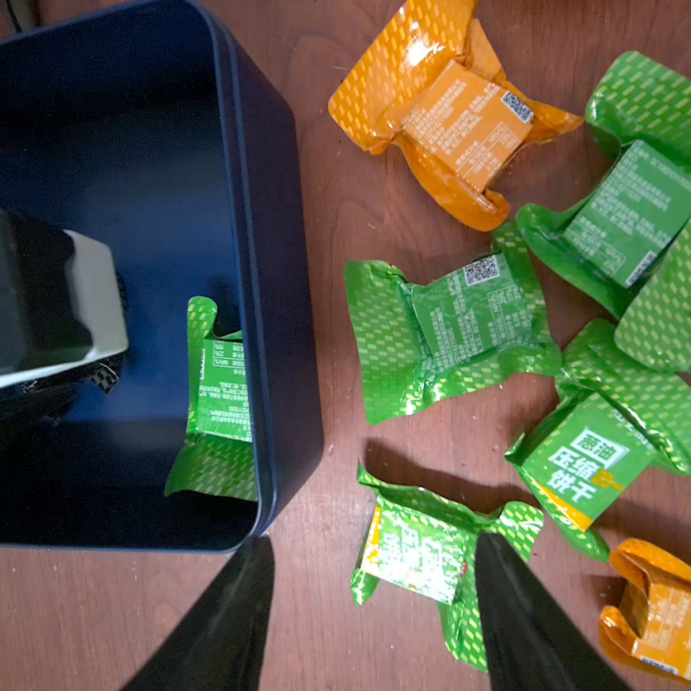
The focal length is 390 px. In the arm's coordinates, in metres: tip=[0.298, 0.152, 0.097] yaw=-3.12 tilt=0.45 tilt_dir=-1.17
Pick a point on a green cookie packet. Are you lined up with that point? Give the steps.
Green cookie packet: at (447, 337)
Where the gripper would land: (417, 449)
Offset right in the image ≈ 0.014 m
Offset up in the image ≈ 0.050 m
Image right, in the arm's axes = (cos(yaw), sin(yaw)) = (cos(-3.12), sin(-3.12)) = (-1.000, -0.022)
Image up, in the arm's axes = (-sin(yaw), cos(yaw)) = (0.022, -1.000)
Move = offset right · image right + offset up · image up = 0.014 · (-1.000, -0.022) + 0.050 · (0.022, -1.000) = (-0.013, -0.050) m
Target = tip + move = (0.298, 0.152) + (-0.013, -0.050) = (0.285, 0.102) m
Distance to move = √((-0.013)² + (-0.050)²) = 0.052 m
Lined up (within 0.02 m)? 0.052 ≥ 0.02, so no
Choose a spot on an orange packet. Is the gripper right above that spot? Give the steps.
Orange packet: at (431, 51)
Where the gripper would land: (417, 449)
Offset right in the image ≈ 0.006 m
Offset up in the image ≈ 0.155 m
Image right, in the arm's axes = (cos(yaw), sin(yaw)) = (cos(-3.12), sin(-3.12)) = (-1.000, -0.022)
Image up, in the arm's axes = (-sin(yaw), cos(yaw)) = (0.022, -1.000)
Move = offset right · image right + offset up · image up = 0.006 · (-1.000, -0.022) + 0.155 · (0.022, -1.000) = (-0.003, -0.155) m
Target = tip + move = (0.298, 0.152) + (-0.003, -0.155) = (0.295, -0.003) m
Distance to move = √((-0.003)² + (-0.155)²) = 0.155 m
Lined up (within 0.02 m)? 0.155 ≥ 0.02, so no
